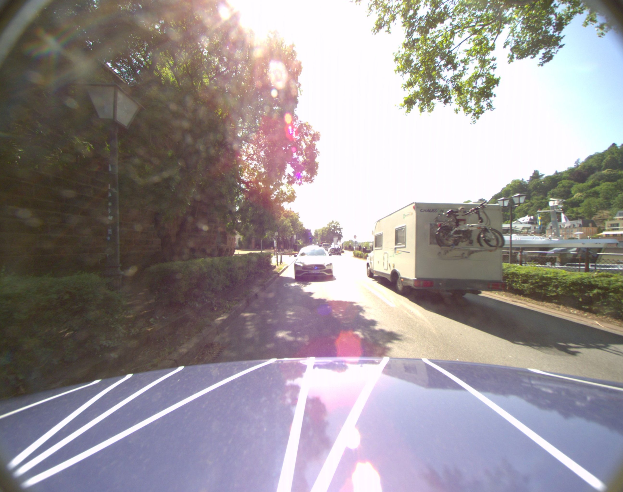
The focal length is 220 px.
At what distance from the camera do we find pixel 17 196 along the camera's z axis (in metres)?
6.75

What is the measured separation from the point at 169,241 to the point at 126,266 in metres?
2.38

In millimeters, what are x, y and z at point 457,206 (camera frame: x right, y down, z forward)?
(3081, -891, 4667)

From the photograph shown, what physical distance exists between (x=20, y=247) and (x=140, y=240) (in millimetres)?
4935

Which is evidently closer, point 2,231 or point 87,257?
point 2,231

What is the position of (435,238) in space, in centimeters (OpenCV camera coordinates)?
(260, -21, 462)

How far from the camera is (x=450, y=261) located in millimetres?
4640

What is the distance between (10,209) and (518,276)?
13779mm

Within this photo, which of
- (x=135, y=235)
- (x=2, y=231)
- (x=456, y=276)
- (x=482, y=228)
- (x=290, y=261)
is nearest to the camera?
(x=482, y=228)

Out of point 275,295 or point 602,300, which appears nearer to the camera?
point 602,300

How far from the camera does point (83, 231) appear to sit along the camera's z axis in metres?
8.74

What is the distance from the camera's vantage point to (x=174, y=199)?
4.82m

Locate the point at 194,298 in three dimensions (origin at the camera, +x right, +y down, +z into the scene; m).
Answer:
(-2.40, 1.03, 4.46)

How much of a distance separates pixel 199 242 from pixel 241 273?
10.3 metres

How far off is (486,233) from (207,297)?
5.83m

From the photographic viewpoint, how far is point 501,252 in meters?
4.17

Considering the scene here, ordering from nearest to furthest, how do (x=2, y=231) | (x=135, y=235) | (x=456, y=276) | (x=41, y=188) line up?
(x=456, y=276), (x=2, y=231), (x=41, y=188), (x=135, y=235)

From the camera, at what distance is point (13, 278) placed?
6.66 metres

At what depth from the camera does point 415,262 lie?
532cm

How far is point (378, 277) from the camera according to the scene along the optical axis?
811 cm

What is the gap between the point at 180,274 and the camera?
4.18 metres

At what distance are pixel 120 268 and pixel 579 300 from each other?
14645 millimetres
